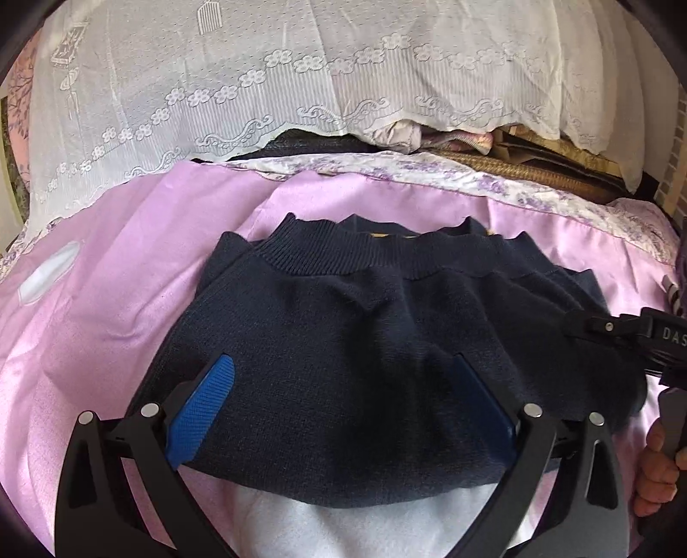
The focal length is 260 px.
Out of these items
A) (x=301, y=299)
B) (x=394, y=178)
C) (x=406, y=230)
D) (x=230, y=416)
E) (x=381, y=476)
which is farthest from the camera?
(x=394, y=178)

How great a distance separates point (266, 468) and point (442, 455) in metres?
0.077

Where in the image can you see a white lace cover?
(301, 77)

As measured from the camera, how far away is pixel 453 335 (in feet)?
0.443

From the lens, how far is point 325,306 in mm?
161

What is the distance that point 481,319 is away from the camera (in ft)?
0.455

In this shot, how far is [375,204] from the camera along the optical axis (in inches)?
11.38

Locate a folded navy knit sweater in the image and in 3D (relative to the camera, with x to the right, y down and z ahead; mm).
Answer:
(378,344), at (18, 31, 129)

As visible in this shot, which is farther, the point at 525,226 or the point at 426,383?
the point at 525,226

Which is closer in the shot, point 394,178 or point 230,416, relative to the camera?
point 230,416

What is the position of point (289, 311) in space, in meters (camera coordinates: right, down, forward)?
(-0.034, 0.020, 0.168)

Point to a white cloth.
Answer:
(344, 528)

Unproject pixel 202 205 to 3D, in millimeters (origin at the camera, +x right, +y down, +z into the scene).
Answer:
(-177, -96, 294)

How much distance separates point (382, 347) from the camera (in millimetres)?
127

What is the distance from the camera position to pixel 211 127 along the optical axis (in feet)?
1.401

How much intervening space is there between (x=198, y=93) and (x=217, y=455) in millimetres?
583

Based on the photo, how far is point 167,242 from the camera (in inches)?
9.33

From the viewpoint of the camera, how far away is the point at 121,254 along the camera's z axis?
19.5 centimetres

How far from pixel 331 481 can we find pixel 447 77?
544 millimetres

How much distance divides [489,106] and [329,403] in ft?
1.734

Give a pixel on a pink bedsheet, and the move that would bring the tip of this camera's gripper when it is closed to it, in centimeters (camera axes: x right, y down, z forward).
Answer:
(129,279), offset (-19.5, -3.6, 5.5)
